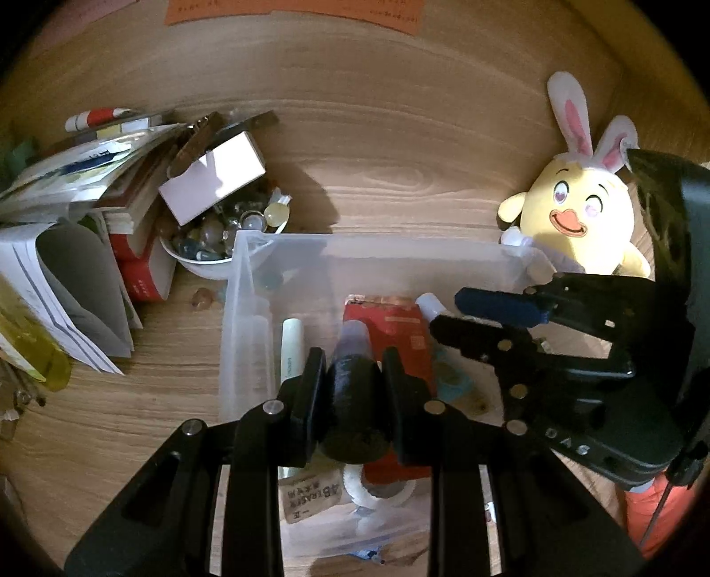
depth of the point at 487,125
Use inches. 9.1 inches
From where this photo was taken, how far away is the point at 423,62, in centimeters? 17.3 centimeters
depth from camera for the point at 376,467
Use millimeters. 116 millimeters
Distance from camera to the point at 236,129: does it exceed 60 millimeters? yes
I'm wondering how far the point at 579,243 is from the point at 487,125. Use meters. 0.161 meters
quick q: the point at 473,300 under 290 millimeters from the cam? yes
